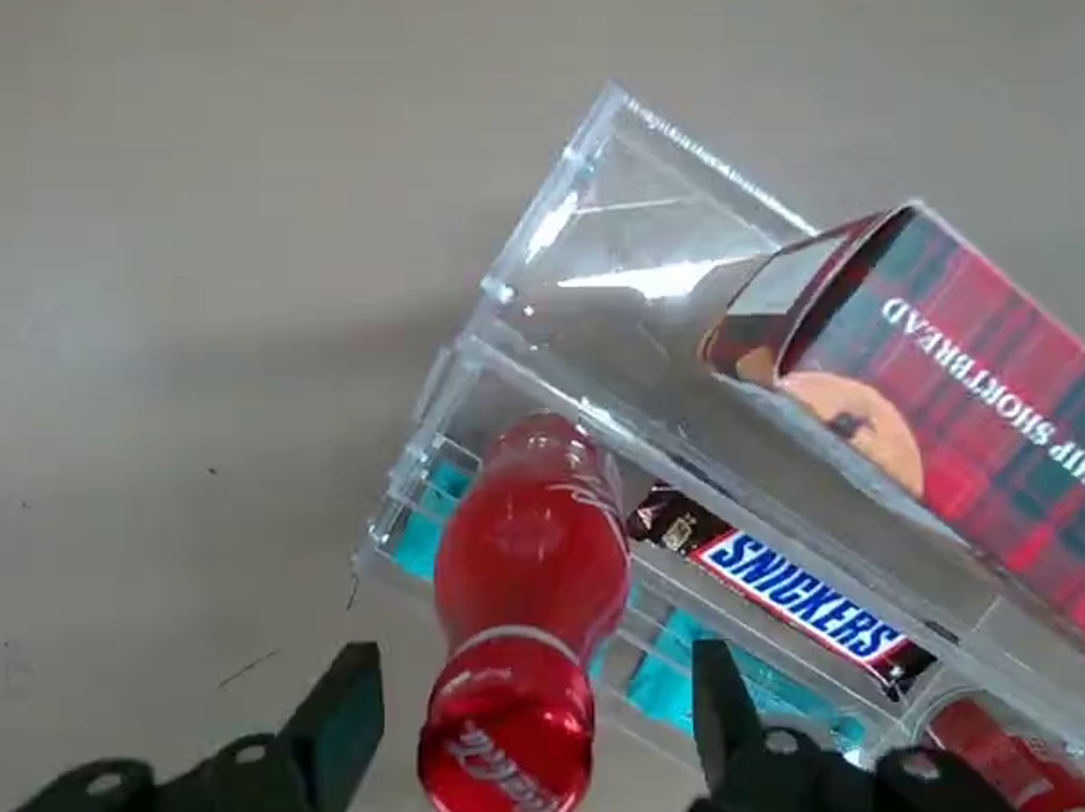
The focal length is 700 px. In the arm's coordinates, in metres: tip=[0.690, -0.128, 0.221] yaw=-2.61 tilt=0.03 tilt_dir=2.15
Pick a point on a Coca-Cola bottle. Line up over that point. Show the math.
Coca-Cola bottle: pixel (520, 618)
Spot straight below the gripper: (541, 657)
Offset right in the image ≈ -0.002 m
Offset up in the image ≈ 0.020 m
Image right, in the arm's axes = (cos(yaw), sin(yaw)) = (cos(-2.61), sin(-2.61)) = (-0.862, -0.507)
Image up, in the arm's axes = (-sin(yaw), cos(yaw)) = (0.507, -0.862)
Move = offset right * image right + offset up * image up = -0.002 * (-0.862, -0.507) + 0.020 * (0.507, -0.862) = (0.012, -0.016) m
New position = tip + move = (0.690, -0.128) + (0.012, -0.016) = (0.702, -0.144) m
Length of the move = sqrt(0.012^2 + (-0.016)^2) = 0.02000 m
Lined up before the move (within 0.02 m)? 0.02000 >= 0.02, so no
